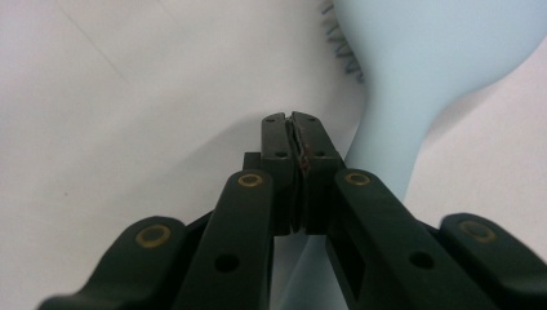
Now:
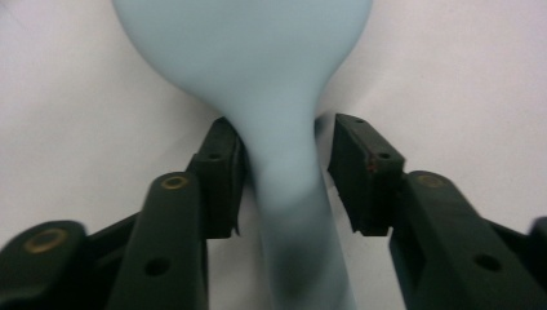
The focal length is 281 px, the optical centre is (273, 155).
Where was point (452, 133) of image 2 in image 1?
out of view
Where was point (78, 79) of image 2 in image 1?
[223, 73]
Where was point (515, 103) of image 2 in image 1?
out of view
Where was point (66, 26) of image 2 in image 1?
[215, 22]
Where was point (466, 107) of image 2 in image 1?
out of view
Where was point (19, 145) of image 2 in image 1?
[161, 136]
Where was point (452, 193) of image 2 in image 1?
on the gripper
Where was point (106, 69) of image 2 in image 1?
[252, 65]
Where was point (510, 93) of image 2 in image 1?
out of view
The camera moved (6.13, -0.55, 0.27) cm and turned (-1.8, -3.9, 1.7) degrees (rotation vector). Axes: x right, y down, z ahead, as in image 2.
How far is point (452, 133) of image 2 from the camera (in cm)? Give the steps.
Match in image 1: out of view, so can't triangulate
Estimated depth ≈ 10.8 cm
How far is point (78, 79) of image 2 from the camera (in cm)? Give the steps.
Match in image 1: (223, 73)
Lens distortion: small
With the camera's turn undone = (223, 73) rotated by (1.8, 3.9, -1.7) degrees = (240, 65)
Parallax in x = 240 - 78 = 162 px
Pixels from centre = 240 - 273 = -33 px
Depth = (focal length * move right - pixels from centre * move ahead) / parallax = (281 * 6.13 - (-33) * 0.27) / 162 = (1722.53 - (-8.91)) / 162 = 1731.44 / 162 = 10.7 cm
